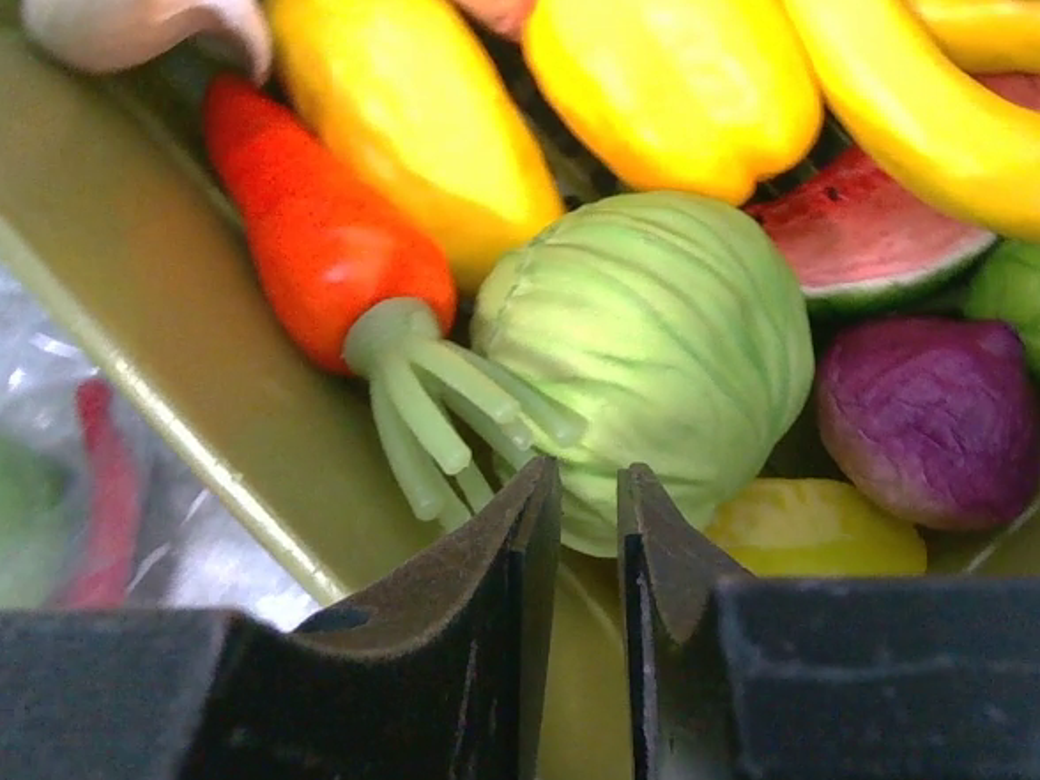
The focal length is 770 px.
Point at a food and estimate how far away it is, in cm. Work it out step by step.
Position in the image: (641, 315)
Opposite edges: (585, 206), (721, 502)
Span in the image = √((721 − 585)² + (502 − 206)²) = 326 px
Physical span ≈ 8.0 cm
Distance = focal length × physical span / span in the image = 770 × 8.0 / 326 = 18.9 cm
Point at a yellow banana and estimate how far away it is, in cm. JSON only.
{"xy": [1030, 174], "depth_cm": 18.3}
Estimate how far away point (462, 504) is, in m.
0.175
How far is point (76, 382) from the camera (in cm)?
28.1
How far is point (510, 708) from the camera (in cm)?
8.7
